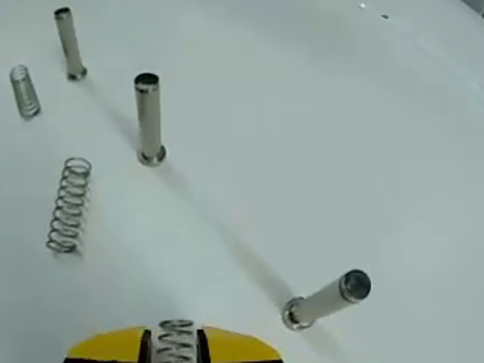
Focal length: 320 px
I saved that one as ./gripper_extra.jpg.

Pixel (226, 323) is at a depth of 141 millimeters.
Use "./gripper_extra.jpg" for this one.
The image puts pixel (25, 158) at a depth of 167 millimeters.
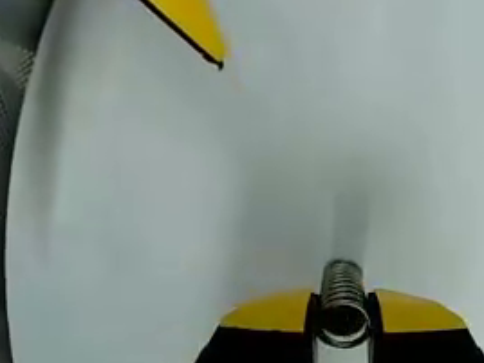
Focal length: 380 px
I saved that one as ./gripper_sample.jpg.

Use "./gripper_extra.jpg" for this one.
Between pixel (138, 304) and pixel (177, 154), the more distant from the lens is pixel (177, 154).
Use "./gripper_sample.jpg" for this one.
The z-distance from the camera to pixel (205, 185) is 177 millimeters.
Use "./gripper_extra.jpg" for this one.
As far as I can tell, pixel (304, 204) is 186 millimeters from the camera.
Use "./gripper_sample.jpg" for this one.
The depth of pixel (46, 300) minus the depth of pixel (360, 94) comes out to 39 millimeters.
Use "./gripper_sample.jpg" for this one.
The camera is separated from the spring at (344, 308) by 107 millimeters.
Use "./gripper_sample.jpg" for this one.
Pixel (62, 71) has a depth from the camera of 202 millimeters.
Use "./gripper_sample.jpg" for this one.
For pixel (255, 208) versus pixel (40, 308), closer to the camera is pixel (255, 208).
